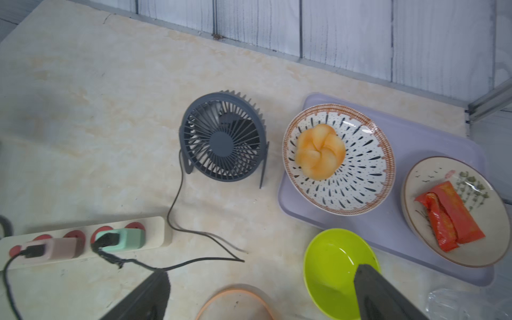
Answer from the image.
The tray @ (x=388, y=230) is on the left or the right of the end effector?
Right.
How far forward of the tool tip is the pink adapter @ (x=59, y=248), along the tool axis? A rough figure will do.
4 inches.
does the tool need to go right to center on the green bowl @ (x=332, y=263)
Yes or no?
Yes.
what's the side-to-side gap from the fingers to the green adapter @ (x=126, y=239)
A rough figure will do.
7 inches left.
What's the move from fingertips to the dark desk fan, per gripper axis? A rough figure will do.
2 inches left, then 0 inches up, then 8 inches forward.
Check whether the pink adapter @ (x=59, y=248) lies right of the TCP. Yes or no?
No.
